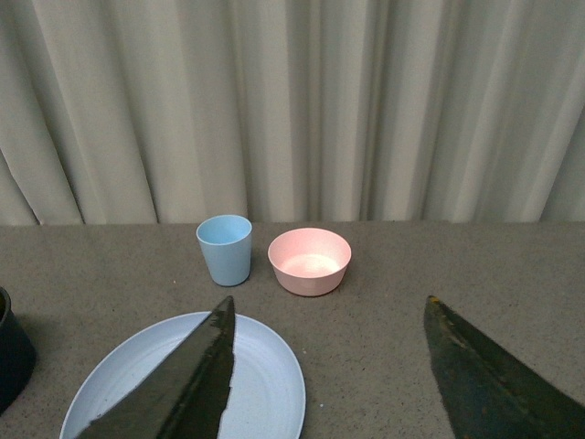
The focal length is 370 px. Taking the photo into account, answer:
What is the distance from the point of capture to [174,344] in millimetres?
428

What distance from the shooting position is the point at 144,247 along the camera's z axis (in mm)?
618

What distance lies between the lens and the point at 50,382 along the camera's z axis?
398mm

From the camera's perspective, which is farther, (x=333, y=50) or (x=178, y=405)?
(x=333, y=50)

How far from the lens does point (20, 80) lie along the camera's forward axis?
0.545 meters

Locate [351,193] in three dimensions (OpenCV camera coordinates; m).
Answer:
(0.107, -0.055, 0.665)

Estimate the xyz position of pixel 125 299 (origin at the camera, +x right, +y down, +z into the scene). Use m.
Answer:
(-0.235, 0.106, 0.509)

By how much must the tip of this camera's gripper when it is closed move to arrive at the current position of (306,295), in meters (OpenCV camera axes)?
(0.011, 0.078, 0.408)

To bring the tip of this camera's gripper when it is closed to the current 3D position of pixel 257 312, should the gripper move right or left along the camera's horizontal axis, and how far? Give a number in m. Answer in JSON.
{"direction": "left", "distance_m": 0.055}

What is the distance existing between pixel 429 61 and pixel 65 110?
0.576 meters

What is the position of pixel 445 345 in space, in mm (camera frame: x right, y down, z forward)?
(36, 29, 86)

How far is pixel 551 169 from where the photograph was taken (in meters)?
0.622

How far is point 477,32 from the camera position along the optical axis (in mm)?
547

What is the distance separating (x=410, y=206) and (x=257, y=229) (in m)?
0.288

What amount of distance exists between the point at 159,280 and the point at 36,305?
16.7 centimetres

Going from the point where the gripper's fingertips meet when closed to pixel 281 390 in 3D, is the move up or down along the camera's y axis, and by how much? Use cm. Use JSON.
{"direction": "down", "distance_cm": 14.8}

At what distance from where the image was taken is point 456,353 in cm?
8.2

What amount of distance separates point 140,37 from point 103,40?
5.1 cm

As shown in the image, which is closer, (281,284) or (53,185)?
(281,284)

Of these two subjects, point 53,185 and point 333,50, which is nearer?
point 333,50

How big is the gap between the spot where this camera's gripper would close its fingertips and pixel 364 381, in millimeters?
333

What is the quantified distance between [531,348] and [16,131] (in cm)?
78.9

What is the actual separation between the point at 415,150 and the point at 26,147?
0.643m

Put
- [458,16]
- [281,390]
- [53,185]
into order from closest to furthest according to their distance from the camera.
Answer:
[281,390], [458,16], [53,185]

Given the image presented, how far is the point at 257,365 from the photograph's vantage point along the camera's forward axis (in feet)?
1.321

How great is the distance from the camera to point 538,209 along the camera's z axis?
2.186ft

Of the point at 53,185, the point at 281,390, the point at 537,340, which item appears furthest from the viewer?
the point at 53,185
